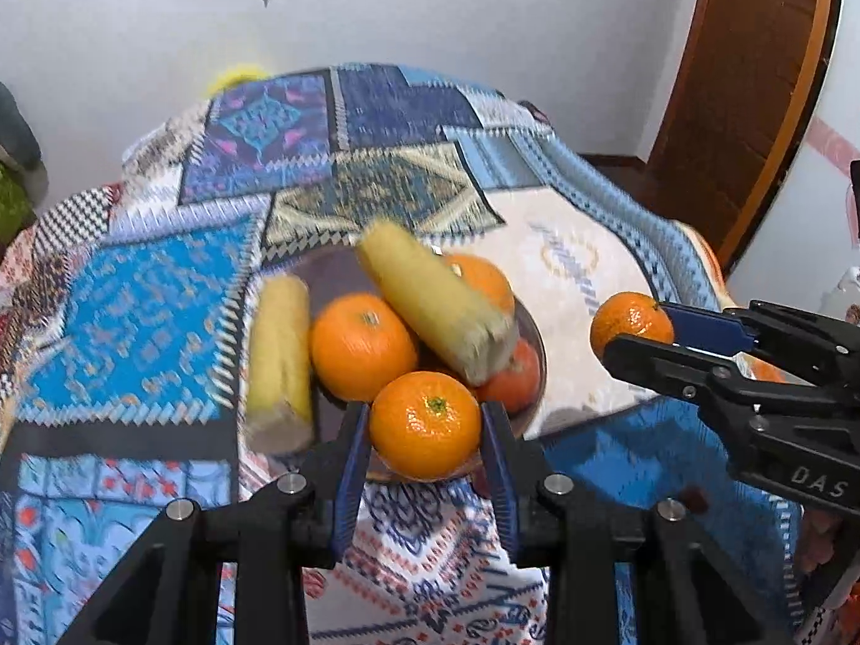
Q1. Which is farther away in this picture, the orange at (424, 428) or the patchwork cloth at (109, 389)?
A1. The patchwork cloth is deeper.

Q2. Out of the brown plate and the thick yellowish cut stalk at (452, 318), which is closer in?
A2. The thick yellowish cut stalk is the nearer one.

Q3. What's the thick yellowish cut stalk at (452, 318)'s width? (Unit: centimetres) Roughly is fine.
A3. Around 4 centimeters, I'd say.

